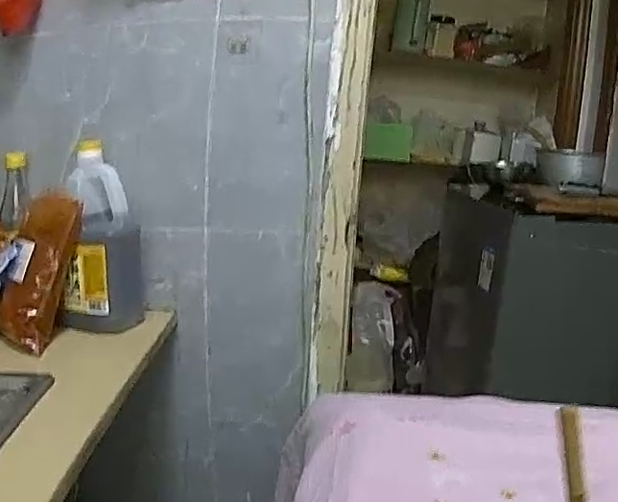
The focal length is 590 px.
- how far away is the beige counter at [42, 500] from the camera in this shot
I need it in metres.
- The beige counter at [42, 500] sits about 0.415 metres away.
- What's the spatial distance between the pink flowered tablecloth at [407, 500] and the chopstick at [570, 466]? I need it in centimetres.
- Roughly 17.0 centimetres in a straight line.
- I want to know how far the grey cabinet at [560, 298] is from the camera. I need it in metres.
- Around 1.189 metres.
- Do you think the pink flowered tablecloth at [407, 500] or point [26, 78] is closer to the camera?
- The pink flowered tablecloth at [407, 500].
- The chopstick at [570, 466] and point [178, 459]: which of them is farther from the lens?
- point [178, 459]
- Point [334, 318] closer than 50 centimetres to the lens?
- no
